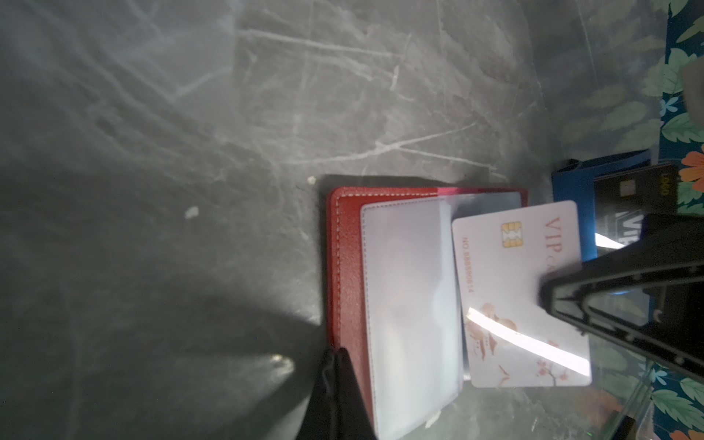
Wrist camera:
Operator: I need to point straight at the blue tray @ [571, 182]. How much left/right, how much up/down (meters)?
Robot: Right by 0.180 m; up by 0.026 m
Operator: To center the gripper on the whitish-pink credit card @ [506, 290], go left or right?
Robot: Right
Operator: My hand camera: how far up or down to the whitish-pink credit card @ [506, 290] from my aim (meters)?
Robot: Up by 0.002 m
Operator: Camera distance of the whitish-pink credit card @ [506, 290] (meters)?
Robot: 0.124 m
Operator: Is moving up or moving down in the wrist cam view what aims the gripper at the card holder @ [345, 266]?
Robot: Up
